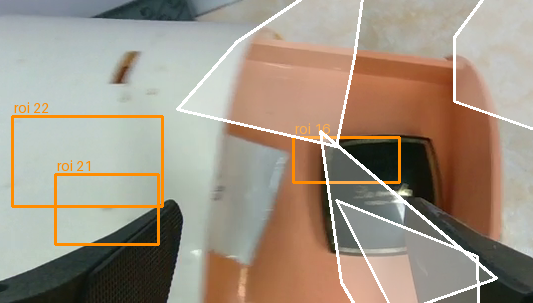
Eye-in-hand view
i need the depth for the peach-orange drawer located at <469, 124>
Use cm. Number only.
21.2
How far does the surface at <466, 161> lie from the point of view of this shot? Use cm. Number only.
21.2
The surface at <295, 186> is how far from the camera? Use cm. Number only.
25.5
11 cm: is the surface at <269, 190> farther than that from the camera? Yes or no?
yes
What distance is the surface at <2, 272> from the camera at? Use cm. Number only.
19.9
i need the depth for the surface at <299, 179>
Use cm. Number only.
25.5
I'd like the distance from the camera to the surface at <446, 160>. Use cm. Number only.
24.2
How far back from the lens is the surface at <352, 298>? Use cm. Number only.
24.1
